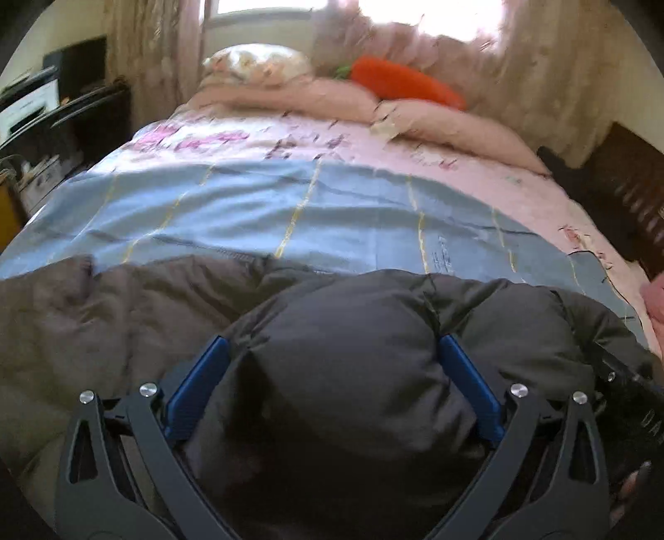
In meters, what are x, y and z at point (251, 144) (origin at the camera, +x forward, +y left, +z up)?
(0.449, 0.160, 0.239)

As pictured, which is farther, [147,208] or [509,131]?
[509,131]

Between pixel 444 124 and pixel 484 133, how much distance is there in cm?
19.5

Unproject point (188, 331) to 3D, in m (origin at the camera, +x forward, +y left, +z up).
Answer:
(0.146, 0.095, -0.044)

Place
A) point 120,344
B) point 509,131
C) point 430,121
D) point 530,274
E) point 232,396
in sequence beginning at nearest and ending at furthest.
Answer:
point 232,396
point 120,344
point 530,274
point 430,121
point 509,131

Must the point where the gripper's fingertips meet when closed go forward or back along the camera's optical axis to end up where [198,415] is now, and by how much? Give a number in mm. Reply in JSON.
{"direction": "back", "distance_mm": 60}

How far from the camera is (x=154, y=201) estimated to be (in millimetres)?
268

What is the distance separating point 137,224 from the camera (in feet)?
0.78

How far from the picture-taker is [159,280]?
6.79 inches

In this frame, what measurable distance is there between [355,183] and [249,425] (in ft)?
1.14

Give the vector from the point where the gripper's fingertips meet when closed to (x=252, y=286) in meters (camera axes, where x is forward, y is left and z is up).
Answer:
(0.051, 0.058, 0.019)

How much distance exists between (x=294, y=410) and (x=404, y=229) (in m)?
0.26

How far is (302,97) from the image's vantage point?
2.126ft

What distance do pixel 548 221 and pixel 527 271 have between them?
0.28 meters

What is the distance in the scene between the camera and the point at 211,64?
604 millimetres

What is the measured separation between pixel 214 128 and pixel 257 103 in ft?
0.65

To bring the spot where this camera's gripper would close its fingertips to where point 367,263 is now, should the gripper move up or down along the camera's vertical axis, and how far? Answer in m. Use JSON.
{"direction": "up", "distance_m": 0.036}

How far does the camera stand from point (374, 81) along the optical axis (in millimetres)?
751

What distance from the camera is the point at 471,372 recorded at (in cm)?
8.0

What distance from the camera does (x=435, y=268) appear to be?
266 mm

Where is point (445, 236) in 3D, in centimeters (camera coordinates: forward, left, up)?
(31.5, -15.1, 3.8)

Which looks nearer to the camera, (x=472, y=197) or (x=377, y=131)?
(x=472, y=197)

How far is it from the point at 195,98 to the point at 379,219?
0.83m

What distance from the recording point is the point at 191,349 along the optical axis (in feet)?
0.45

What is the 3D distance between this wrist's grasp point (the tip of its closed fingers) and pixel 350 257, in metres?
0.13

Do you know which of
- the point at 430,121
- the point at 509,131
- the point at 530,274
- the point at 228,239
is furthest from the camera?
the point at 509,131

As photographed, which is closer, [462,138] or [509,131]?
[462,138]
